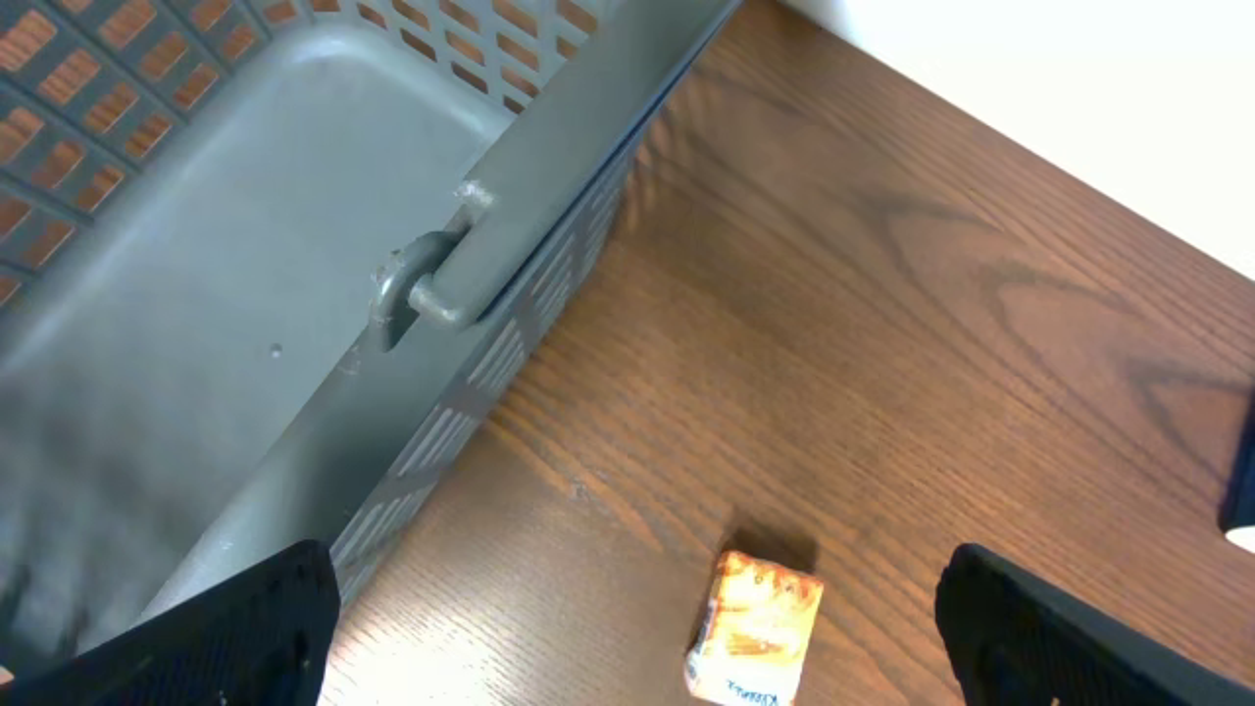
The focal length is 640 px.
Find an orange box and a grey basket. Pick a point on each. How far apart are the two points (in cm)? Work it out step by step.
Orange box: at (748, 655), depth ≈ 32.2 cm
Grey basket: at (302, 236), depth ≈ 37.6 cm
Offset across the image ≈ 33.8 cm
Depth offset = 37.6 - 32.2 = 5.4 cm
Straight-line distance = √(offset across the image² + depth offset²) = √(33.8² + 5.4²) = 34.2 cm
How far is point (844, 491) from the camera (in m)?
0.373
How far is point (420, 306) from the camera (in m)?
0.156
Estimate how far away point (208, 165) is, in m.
0.381
